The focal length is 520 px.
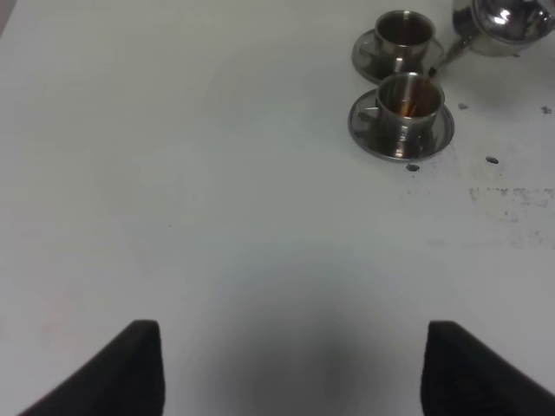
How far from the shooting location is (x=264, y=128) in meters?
0.481

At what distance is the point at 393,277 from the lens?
39.2 centimetres

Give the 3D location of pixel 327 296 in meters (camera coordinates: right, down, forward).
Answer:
(0.033, 0.062, 0.383)

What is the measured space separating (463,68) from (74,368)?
440 mm

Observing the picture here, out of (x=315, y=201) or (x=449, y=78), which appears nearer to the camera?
(x=315, y=201)

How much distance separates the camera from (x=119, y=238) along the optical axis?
16.21 inches

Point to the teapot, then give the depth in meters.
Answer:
(503,21), 0.379 meters

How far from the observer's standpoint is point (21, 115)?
0.490m

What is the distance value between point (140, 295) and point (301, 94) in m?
0.245

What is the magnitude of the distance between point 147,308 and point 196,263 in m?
0.048

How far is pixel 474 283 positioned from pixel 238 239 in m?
0.179

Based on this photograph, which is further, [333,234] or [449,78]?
[449,78]

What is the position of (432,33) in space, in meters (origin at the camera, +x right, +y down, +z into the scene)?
(0.140, -0.167, 0.496)

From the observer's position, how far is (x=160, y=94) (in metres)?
0.506

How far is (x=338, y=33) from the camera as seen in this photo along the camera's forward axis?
0.563 m

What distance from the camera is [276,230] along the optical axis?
41.7cm

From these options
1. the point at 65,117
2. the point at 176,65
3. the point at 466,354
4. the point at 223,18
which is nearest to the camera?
the point at 466,354

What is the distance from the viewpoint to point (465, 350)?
0.102m
